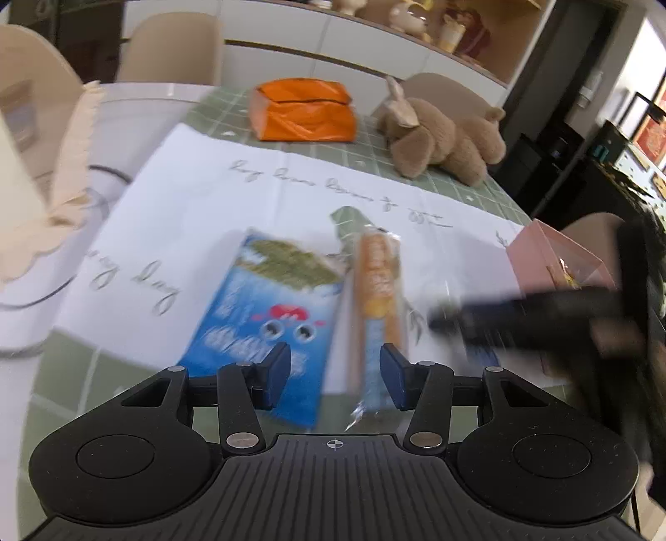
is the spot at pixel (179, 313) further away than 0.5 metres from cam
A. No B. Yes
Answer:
A
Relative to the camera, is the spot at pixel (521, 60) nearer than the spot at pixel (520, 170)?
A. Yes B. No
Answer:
A
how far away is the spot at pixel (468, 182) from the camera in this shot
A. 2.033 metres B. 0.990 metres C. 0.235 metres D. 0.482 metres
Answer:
D
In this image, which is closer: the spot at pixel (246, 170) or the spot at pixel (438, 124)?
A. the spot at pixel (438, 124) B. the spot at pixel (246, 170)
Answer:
B
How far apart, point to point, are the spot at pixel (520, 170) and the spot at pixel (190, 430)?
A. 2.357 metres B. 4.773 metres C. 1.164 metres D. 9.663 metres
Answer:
A
